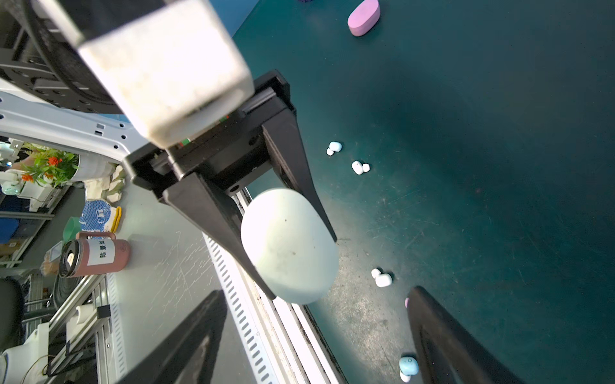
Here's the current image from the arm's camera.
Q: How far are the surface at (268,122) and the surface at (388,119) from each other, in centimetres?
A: Roughly 28 cm.
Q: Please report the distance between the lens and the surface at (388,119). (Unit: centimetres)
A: 34 cm.
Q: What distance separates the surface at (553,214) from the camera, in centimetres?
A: The surface at (553,214) sits about 24 cm away.
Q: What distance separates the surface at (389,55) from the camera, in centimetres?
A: Maybe 36 cm.
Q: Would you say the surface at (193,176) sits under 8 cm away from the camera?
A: no
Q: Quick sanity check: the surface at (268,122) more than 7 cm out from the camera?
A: yes
